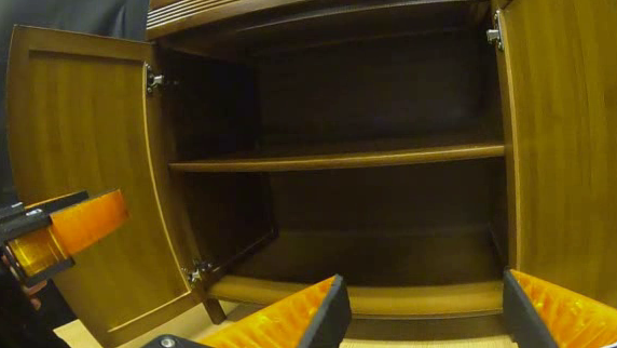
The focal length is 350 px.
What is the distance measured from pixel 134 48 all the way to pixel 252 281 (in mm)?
555

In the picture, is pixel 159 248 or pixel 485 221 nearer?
pixel 159 248

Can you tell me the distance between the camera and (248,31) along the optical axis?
53.4 centimetres

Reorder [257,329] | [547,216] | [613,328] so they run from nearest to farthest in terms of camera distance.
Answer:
[613,328]
[257,329]
[547,216]

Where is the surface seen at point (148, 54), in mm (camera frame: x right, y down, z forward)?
(-310, -221, 555)

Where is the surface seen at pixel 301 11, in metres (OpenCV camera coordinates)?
(-0.023, -0.266, 0.460)

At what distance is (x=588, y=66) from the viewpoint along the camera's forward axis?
163mm

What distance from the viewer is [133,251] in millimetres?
524

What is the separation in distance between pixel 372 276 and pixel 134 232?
18.10 inches

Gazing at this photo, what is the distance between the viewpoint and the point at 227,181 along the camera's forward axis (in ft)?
2.671

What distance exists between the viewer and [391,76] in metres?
0.817

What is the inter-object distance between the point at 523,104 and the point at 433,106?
0.495 metres

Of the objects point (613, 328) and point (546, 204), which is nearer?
point (613, 328)

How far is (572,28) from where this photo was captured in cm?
17.2

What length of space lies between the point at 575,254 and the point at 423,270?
1.499 ft

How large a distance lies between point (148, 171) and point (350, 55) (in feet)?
1.934

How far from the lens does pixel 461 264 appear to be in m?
0.644

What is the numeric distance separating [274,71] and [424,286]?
28.27 inches

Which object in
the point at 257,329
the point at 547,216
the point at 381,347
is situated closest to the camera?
the point at 257,329

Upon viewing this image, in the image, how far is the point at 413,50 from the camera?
0.781 metres

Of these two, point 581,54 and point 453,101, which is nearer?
point 581,54

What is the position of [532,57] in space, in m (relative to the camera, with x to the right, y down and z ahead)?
(0.213, -0.124, 0.264)

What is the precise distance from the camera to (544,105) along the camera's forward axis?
0.844 feet
